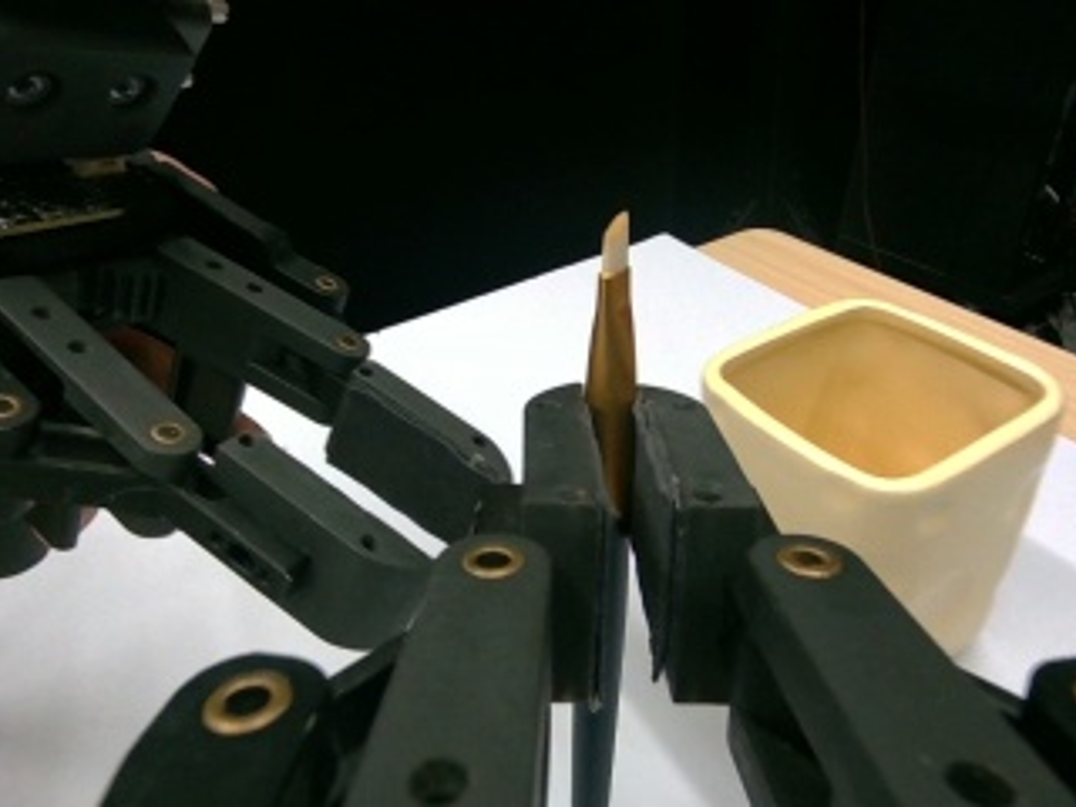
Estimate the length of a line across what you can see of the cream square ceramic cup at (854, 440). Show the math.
True size ≈ 10.3 cm
Edges: (706, 367), (1019, 523)
Size in pixels = √((1019 - 706)² + (523 - 367)²) = 350 px
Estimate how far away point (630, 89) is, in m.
1.191
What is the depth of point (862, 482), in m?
0.184
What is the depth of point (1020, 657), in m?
0.259
